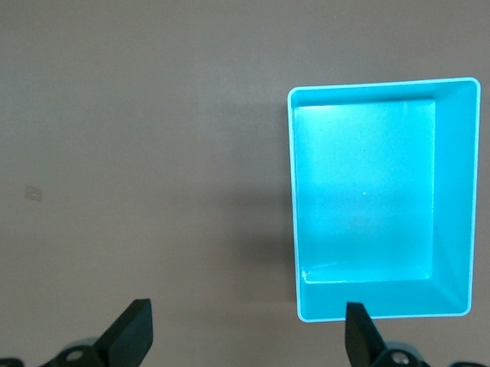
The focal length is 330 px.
Query: how far is the blue box @ <384, 154> in front of gripper along the direction its pointing
Reply in plain English.
Result: The approach depth from the fingertips to the blue box @ <384, 154> is about 36.6 centimetres.
Query: The blue box @ <384, 154>: lateral and vertical shift needed to align the TCP? Reply in plain English.
Result: To line the gripper up with the blue box @ <384, 154>, it should move 18.9 centimetres to the right and 7.4 centimetres up.
